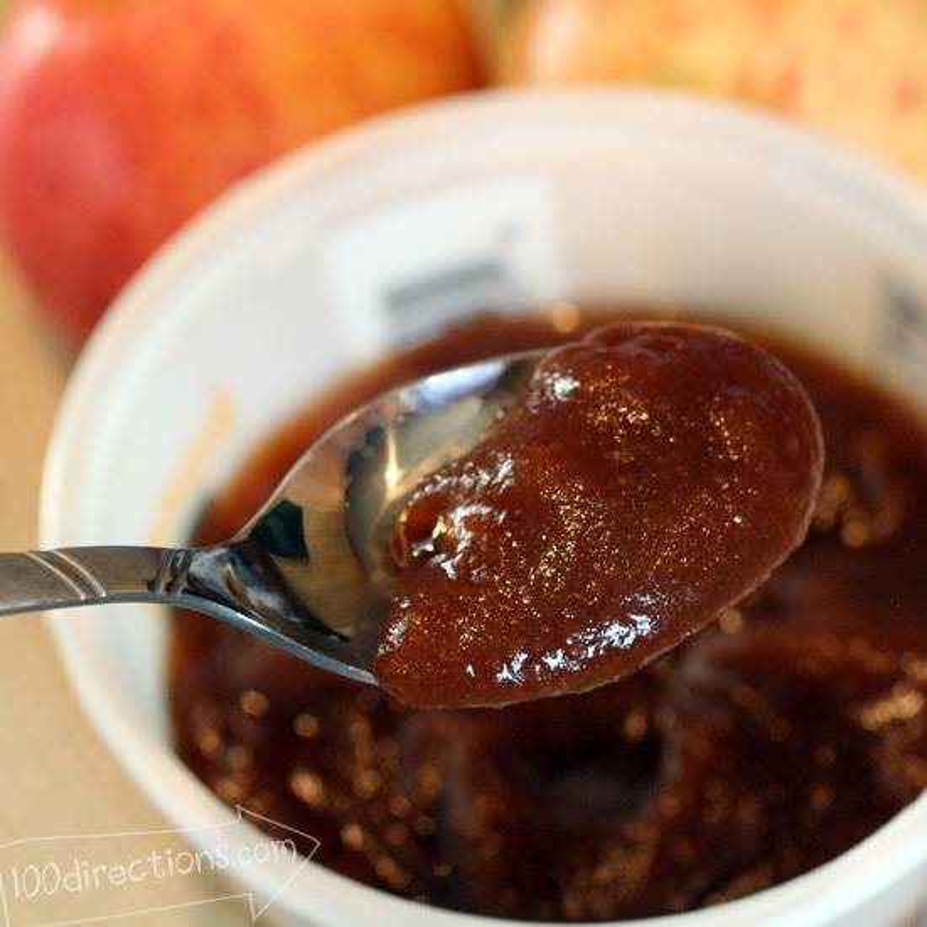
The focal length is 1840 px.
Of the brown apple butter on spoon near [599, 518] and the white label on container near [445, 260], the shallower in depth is the brown apple butter on spoon.
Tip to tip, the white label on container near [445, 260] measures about 3 cm.
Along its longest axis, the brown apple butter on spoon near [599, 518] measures 5 cm.
